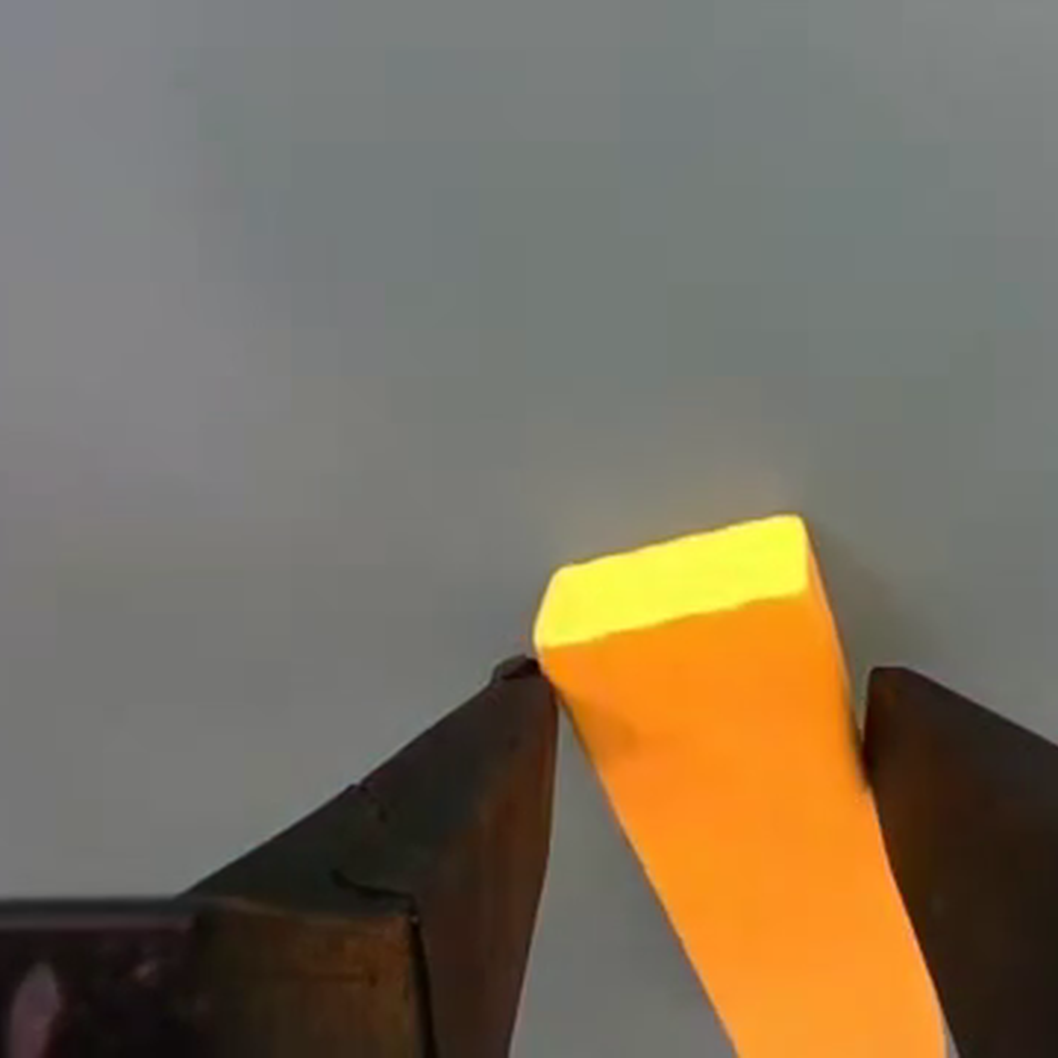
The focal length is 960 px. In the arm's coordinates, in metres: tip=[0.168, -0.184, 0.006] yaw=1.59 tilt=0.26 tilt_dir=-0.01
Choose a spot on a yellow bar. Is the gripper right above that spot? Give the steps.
Yellow bar: pixel (689, 648)
Spot straight below the gripper: (716, 703)
Error right in the image ≈ -0.004 m
Error up in the image ≈ 0.014 m
Image right, in the arm's axes = (cos(yaw), sin(yaw)) = (cos(1.59), sin(1.59)) = (-0.019, 1.000)
Image up, in the arm's axes = (-sin(yaw), cos(yaw)) = (-1.000, -0.019)
Move = error right × image right + error up × image up = -0.004 × (-0.019, 1.000) + 0.014 × (-1.000, -0.019) = (-0.014, -0.004) m
New position = tip + move = (0.168, -0.184) + (-0.014, -0.004) = (0.154, -0.188) m
Length of the move = √((-0.014)² + (-0.004)²) = 0.015 m
Lined up (within 0.02 m)? 0.015 < 0.02, so yes
